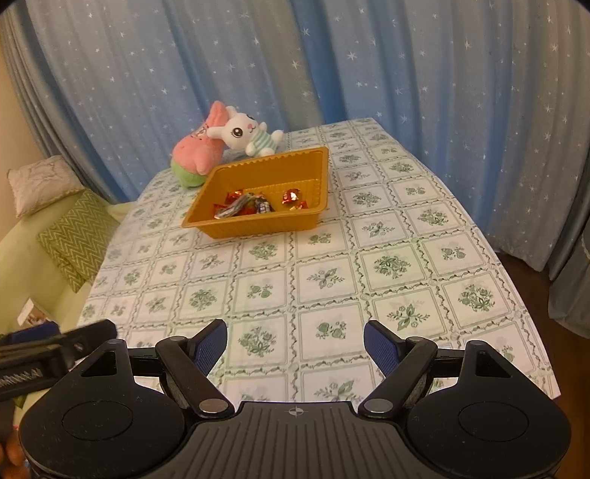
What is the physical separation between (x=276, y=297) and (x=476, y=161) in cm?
88.1

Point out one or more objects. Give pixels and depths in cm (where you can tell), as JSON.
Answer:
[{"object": "orange plastic tray", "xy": [315, 178]}, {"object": "white bunny plush", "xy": [247, 134], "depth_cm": 69.6}]

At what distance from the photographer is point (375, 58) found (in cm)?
73.0

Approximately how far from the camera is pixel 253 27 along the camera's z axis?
73.9cm

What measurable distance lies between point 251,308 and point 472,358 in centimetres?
35.8

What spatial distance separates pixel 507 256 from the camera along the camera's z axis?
118.0 cm

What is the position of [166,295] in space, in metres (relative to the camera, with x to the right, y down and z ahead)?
(-0.231, 0.099, 0.462)

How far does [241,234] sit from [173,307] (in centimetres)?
18.6

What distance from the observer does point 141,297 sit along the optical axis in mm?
474

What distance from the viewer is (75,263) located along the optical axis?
3.496 feet

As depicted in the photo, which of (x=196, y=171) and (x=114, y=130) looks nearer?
(x=196, y=171)

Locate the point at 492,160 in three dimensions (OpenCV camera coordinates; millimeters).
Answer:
(731, -306, 831)

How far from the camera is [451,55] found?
25.51 inches

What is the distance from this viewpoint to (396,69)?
769mm

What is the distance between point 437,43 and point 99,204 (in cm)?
166.9

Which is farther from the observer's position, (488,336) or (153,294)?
(153,294)

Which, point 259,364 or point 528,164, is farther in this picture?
point 528,164

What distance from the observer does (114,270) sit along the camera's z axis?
22.03 inches
